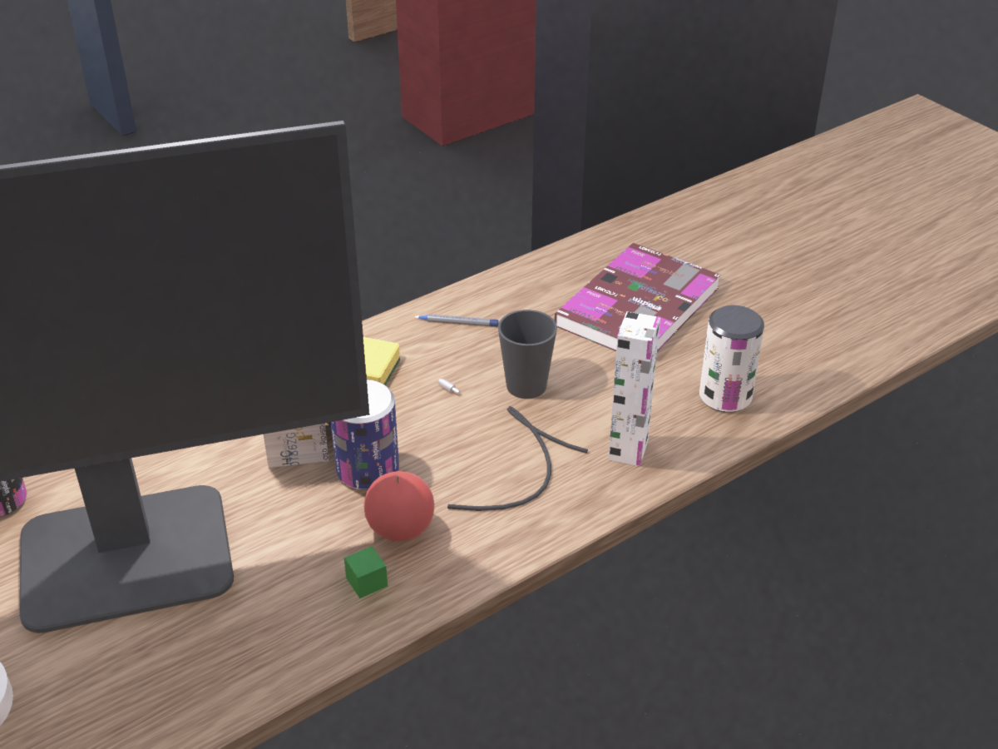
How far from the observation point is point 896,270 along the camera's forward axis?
182.6cm

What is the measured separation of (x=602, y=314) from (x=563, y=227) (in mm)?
915

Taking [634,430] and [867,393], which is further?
[867,393]

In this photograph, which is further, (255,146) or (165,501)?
(165,501)

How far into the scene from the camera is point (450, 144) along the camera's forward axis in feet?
12.50

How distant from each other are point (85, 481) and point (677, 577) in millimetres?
1429

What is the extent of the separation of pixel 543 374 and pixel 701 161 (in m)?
1.22

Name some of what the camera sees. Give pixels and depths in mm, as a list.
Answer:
- plug [448,386]: 1612 mm
- box [633,387]: 1441 mm

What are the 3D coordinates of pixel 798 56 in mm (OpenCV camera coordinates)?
(624, -662, 2669)

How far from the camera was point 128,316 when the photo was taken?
120.7 centimetres

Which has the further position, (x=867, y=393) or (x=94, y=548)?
(x=867, y=393)

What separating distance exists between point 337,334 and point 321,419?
11.2 cm

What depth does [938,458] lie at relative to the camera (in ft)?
9.03

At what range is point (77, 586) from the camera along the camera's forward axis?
4.448 ft

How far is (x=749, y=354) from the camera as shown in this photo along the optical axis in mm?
1529

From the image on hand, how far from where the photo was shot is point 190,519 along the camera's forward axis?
4.696 feet

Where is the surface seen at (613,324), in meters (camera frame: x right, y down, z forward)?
(0.151, -0.066, 1.691)

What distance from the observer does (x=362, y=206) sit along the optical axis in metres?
3.54
